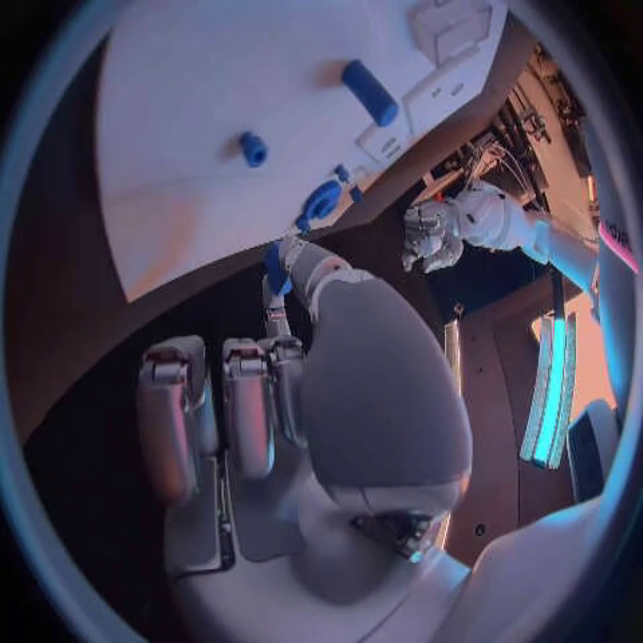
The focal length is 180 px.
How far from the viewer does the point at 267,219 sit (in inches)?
7.75

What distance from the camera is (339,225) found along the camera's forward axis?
1.585 feet

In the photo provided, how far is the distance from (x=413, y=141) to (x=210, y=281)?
37.3cm

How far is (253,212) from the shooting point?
16.5 cm

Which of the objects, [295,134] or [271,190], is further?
[271,190]

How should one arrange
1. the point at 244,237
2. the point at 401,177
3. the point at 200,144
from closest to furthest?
1. the point at 200,144
2. the point at 244,237
3. the point at 401,177

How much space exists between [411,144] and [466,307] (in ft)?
8.78

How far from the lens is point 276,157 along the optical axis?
11.2 cm

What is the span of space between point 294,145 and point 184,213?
0.295ft

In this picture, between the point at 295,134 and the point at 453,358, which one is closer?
the point at 295,134

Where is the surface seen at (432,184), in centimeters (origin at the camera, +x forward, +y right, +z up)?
(114.8, 96.1, 91.3)

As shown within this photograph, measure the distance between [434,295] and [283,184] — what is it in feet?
8.72

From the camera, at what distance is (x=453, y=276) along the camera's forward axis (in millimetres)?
2027

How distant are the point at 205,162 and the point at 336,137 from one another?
121 mm

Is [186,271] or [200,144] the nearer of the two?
[200,144]

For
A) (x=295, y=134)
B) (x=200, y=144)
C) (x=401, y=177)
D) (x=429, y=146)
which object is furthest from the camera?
(x=401, y=177)

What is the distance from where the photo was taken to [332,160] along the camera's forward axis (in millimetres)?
169

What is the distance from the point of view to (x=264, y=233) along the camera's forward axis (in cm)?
22.5

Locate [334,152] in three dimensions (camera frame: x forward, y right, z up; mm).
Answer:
(156, 19, 142)

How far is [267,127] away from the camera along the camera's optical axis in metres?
0.08

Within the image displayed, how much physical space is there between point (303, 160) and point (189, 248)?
122 millimetres

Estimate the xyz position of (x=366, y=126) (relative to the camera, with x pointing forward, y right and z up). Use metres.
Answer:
(0.142, 0.052, 0.164)

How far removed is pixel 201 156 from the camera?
6.8cm
